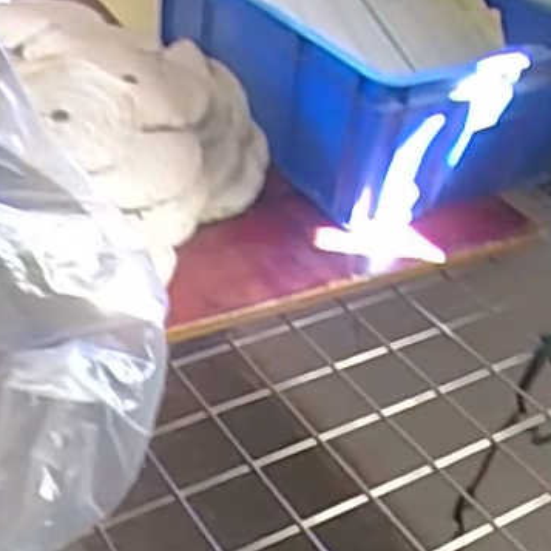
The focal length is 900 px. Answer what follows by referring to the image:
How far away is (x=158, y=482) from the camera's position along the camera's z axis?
64.7 cm

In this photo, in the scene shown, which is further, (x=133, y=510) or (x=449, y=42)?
(x=449, y=42)

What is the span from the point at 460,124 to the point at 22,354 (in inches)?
19.86

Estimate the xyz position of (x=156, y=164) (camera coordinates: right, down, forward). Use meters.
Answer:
(-0.121, -0.113, 0.910)

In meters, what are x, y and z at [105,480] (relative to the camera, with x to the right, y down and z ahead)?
(-0.116, 0.140, 0.602)

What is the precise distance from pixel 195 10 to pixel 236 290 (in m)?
0.397

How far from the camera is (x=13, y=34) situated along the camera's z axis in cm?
120.6

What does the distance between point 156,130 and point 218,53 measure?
0.172 metres

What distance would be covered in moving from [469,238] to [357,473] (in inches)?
13.96

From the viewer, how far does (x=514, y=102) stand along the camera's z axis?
0.908 metres

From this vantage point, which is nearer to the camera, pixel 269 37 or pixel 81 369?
pixel 81 369

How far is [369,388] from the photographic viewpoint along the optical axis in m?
0.776

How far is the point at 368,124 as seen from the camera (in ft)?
2.862

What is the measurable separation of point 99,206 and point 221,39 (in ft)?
1.351

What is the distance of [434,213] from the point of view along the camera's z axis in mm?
948

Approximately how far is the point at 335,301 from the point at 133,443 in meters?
0.310

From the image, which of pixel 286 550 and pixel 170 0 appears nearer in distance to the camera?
pixel 286 550

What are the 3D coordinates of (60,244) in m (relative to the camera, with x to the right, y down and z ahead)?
(-0.147, -0.021, 0.608)

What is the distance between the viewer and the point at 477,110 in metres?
0.890

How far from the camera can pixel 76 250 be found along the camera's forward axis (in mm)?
612

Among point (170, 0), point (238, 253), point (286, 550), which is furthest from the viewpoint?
point (170, 0)

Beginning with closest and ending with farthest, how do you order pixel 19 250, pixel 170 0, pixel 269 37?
pixel 19 250, pixel 269 37, pixel 170 0

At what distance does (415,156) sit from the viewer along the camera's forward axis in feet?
2.961
